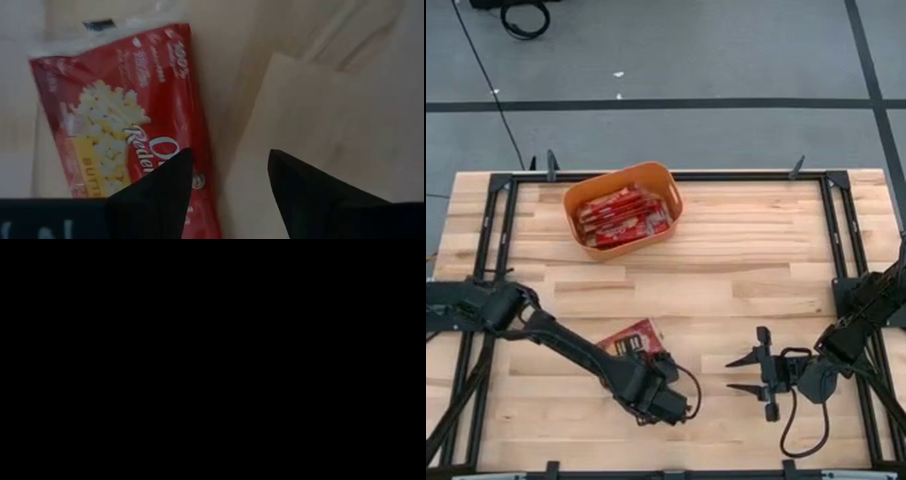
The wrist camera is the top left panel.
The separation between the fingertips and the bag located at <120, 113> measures 65mm.
